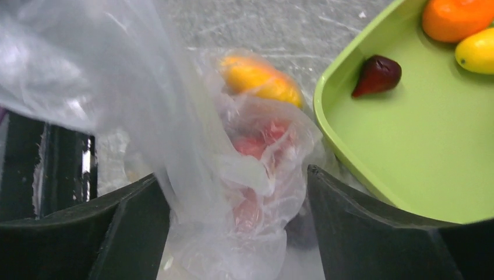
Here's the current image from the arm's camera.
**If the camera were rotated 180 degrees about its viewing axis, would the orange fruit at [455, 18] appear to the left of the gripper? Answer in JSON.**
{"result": "yes"}

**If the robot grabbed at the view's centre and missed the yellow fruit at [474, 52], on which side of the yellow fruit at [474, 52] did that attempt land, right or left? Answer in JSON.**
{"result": "left"}

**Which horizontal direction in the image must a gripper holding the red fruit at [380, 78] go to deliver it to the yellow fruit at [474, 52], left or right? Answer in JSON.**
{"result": "right"}

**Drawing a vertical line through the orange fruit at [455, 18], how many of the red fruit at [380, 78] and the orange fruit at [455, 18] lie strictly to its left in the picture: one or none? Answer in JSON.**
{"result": "one"}

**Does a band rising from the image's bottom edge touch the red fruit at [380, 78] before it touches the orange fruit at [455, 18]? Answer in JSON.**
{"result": "yes"}

